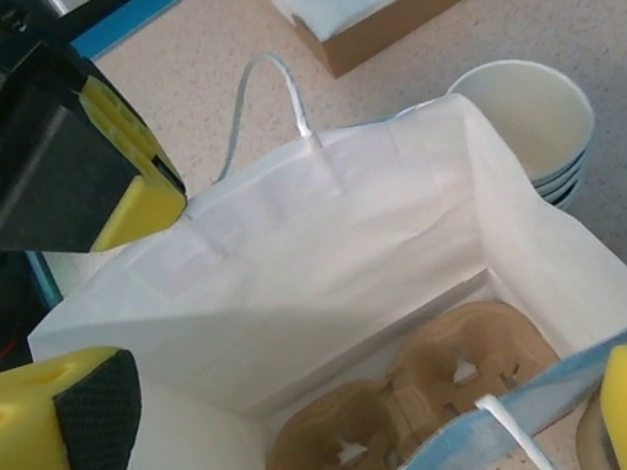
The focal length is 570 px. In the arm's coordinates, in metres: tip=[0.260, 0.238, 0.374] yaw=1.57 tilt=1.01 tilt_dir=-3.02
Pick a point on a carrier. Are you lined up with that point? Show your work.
Carrier: at (400, 397)
Where the gripper would land if lowered straight down: (427, 435)
Gap right in the picture ~ -0.037 m
Gap up in the picture ~ 0.044 m
Picture right, in the arm's axes = (cos(yaw), sin(yaw)) = (cos(1.57), sin(1.57)) = (0.001, 1.000)
Picture up, in the arm's axes = (-sin(yaw), cos(yaw)) = (-1.000, 0.001)
Move = gap right * picture right + gap up * picture up = -0.037 * (0.001, 1.000) + 0.044 * (-1.000, 0.001) = (-0.044, -0.037) m
Goal = tip + move = (0.260, 0.238) + (-0.044, -0.037) = (0.216, 0.201) m
Distance to move = sqrt((-0.044)**2 + (-0.037)**2) = 0.057 m
Lined up (within 0.02 m)? 0.057 >= 0.02, so no
